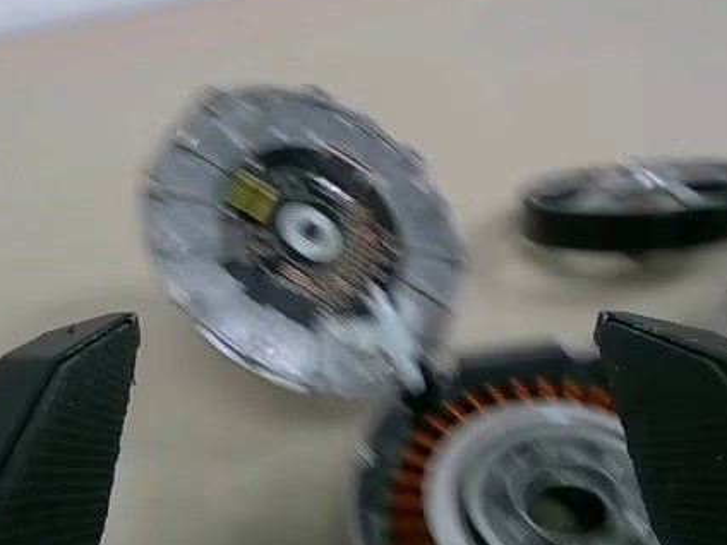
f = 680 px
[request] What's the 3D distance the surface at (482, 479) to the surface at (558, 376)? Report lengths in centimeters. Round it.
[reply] 4 cm
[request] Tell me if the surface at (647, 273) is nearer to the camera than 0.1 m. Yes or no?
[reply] no
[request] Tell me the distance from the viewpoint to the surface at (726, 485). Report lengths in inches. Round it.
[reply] 3 in
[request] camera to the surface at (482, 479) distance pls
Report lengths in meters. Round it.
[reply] 0.15 m
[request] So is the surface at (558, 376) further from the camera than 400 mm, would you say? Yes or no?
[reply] no
